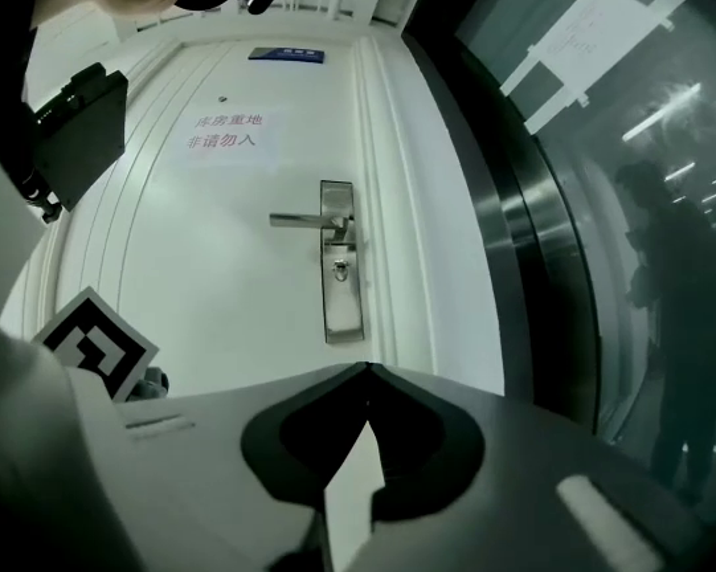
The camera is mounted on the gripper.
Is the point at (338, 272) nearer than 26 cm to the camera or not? No
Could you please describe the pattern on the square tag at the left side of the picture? It has a blocky black-and-white pattern, with a white shape inside a thick black border and a white outer edge.
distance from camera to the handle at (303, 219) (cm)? 31.2
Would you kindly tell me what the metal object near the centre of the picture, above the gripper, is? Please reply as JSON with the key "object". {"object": "door handle with a lock plate"}
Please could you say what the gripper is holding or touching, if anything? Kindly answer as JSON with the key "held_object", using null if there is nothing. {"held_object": null}
